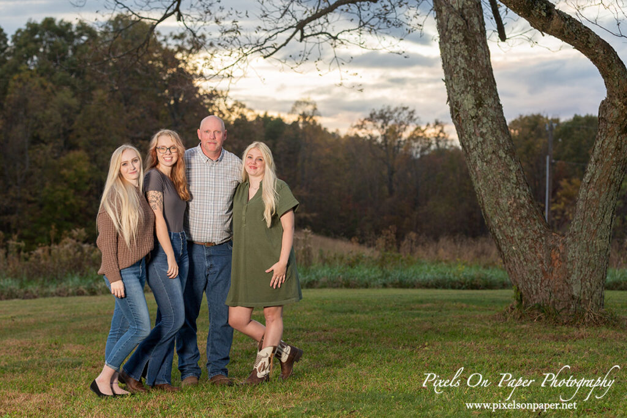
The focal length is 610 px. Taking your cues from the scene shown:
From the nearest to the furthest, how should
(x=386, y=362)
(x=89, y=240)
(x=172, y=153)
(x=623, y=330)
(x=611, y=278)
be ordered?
(x=172, y=153) → (x=386, y=362) → (x=623, y=330) → (x=611, y=278) → (x=89, y=240)

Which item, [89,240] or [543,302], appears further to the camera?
[89,240]

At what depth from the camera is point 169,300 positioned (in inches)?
182

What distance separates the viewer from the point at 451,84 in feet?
26.1

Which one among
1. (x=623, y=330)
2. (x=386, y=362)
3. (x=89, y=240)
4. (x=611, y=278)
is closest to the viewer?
(x=386, y=362)

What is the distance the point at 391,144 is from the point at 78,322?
40.4 metres

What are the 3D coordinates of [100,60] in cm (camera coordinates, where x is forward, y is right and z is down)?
(3023, -1048, -733)

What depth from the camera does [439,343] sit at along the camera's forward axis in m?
6.59

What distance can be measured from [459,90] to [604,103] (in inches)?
67.2

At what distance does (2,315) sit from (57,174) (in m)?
28.5

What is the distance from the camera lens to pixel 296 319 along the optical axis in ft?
28.5

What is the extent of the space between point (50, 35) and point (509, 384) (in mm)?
47527

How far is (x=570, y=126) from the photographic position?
45.2m

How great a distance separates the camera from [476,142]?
7.80m

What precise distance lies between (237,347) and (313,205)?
1634 inches

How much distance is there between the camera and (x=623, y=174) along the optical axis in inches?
290

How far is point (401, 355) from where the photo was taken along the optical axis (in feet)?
19.6

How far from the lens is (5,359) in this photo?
640cm

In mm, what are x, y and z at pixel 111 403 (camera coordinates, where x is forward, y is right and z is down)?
(4473, -1475, 1415)

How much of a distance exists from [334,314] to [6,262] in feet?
31.9

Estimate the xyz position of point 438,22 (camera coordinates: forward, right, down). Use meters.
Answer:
(8.12, 1.65, -2.47)

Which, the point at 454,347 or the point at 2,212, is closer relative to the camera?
the point at 454,347
